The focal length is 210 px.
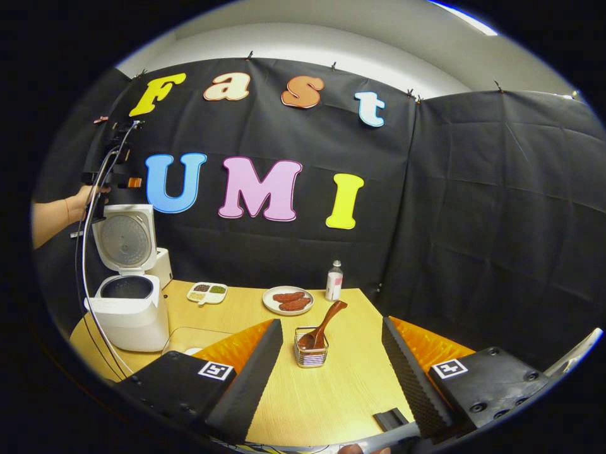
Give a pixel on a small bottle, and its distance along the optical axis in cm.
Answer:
[334, 281], 73.9 cm

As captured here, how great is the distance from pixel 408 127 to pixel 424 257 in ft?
2.79

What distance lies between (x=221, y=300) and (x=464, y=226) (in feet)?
3.50

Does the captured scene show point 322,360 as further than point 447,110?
No

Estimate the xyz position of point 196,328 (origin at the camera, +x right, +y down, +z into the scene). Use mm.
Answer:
(-352, 355, 495)

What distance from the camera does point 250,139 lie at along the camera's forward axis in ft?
2.67

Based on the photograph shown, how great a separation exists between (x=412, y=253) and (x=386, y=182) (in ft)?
1.44

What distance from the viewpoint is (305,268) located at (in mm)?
975

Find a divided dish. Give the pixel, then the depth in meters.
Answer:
[207, 292], 0.717 meters

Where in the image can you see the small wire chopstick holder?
(310, 353)

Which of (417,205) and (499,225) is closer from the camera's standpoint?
(499,225)

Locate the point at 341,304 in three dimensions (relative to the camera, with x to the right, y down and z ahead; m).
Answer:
(0.094, 0.226, 0.475)

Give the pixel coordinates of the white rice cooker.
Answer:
[129,312]

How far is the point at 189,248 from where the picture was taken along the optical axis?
85.9 centimetres

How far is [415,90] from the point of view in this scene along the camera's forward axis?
3.063ft

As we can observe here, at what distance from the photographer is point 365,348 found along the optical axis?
18.26 inches

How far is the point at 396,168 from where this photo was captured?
962 millimetres

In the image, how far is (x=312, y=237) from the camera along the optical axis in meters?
0.95

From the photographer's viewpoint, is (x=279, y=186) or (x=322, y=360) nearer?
(x=322, y=360)

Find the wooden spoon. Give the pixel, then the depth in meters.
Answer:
[323,326], 0.441 meters

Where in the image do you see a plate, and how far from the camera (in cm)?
(271, 299), 74.5 cm

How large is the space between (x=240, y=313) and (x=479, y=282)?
959 mm

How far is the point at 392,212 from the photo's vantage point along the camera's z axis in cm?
100.4
